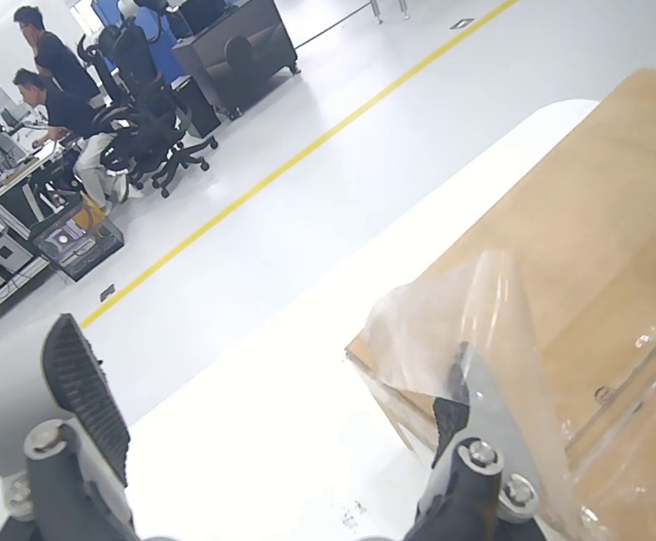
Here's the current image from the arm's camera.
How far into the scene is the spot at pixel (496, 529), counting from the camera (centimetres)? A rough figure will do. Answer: Maybe 8 cm.
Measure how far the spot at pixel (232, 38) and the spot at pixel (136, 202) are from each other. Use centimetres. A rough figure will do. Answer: roughly 154 cm
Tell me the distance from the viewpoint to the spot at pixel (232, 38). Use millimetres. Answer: 3151 mm.
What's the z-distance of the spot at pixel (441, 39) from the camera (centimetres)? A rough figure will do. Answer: 270 cm, roughly.
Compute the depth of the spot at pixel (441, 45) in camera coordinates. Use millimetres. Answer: I'd estimate 2632 mm.
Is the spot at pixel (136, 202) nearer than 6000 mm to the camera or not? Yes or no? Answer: Yes.
